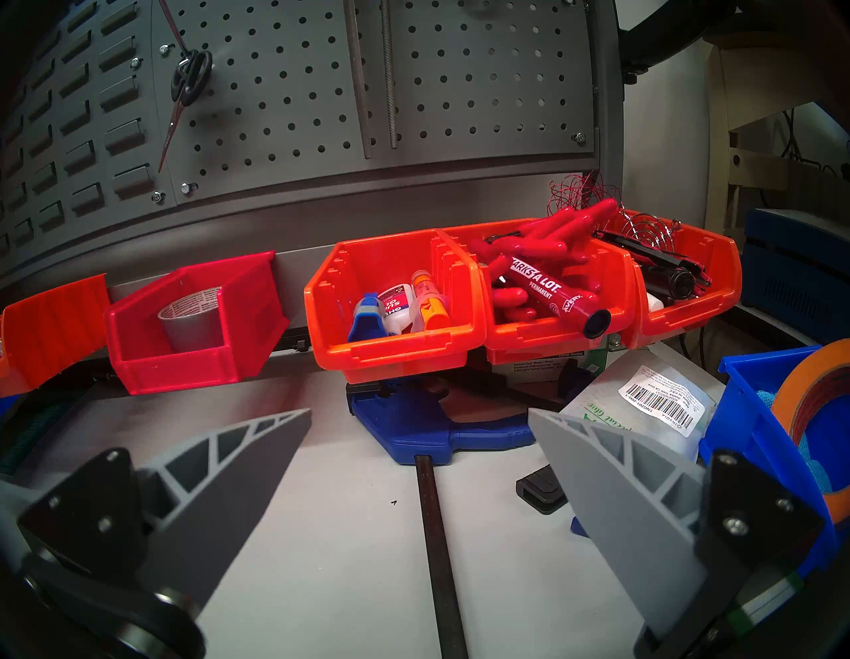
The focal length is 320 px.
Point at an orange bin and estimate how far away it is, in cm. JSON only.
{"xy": [364, 266], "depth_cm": 32.0}
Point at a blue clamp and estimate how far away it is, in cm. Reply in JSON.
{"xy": [402, 415], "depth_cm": 27.8}
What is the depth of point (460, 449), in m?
0.263
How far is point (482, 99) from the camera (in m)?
0.300
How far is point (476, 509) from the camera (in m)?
0.213
